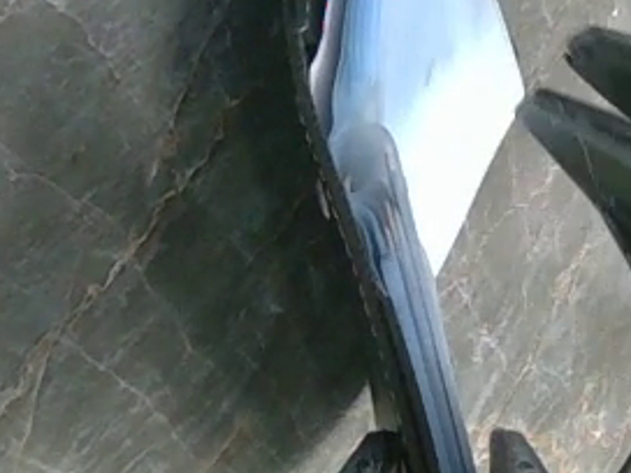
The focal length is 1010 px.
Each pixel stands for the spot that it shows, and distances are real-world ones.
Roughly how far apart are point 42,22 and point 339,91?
0.147ft

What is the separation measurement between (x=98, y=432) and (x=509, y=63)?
0.376 ft

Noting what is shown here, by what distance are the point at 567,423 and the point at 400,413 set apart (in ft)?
0.696

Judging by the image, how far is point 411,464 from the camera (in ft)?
0.437

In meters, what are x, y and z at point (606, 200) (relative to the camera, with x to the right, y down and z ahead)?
(0.061, -0.008, 0.205)

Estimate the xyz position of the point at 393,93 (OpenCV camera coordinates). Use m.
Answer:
(0.014, -0.024, 0.175)

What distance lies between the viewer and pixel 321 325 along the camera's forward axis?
8.29 inches

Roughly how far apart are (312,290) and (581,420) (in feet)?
0.578

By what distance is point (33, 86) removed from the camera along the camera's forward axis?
146 millimetres

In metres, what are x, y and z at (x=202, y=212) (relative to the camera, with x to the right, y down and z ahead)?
(-0.019, -0.004, 0.177)

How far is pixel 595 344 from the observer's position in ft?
1.113

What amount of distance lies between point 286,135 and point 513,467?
0.091 metres

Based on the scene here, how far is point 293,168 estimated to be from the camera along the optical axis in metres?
0.193

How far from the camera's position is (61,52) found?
0.149 meters

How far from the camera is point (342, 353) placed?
0.219 m

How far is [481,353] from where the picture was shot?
27.1 cm

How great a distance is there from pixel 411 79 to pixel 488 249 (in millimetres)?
91

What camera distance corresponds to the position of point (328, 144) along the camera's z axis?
157 millimetres
